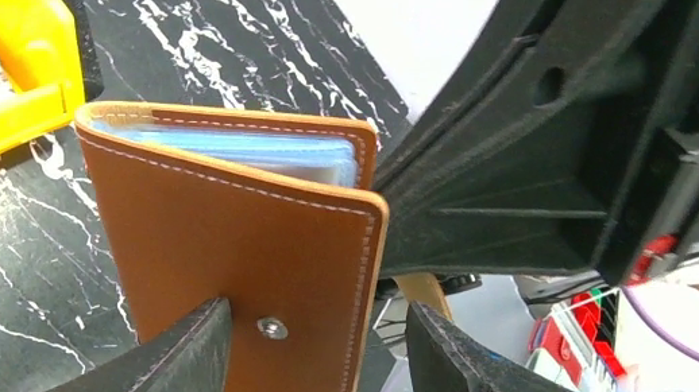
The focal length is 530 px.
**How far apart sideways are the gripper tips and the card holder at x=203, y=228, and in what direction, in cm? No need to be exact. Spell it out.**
three centimetres to the left

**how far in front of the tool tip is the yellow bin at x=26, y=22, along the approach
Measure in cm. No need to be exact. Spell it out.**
twenty-two centimetres

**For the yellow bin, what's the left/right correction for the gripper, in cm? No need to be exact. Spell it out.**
eighteen centimetres to the left

